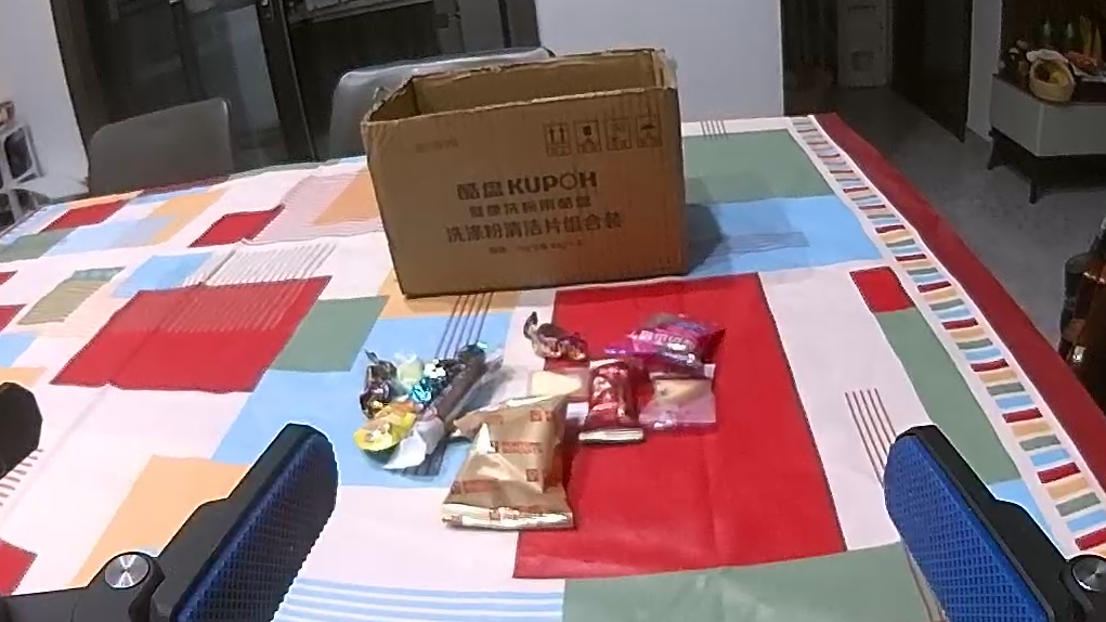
distance from camera to the cardboard box near (544, 170): 47.9 cm
estimated 3D distance, the cardboard box near (544, 170) to the tan packet near (507, 483): 23.8 cm
breadth of the cardboard box near (544, 170): 23.2 cm
the tan packet distance to camera: 31.0 cm
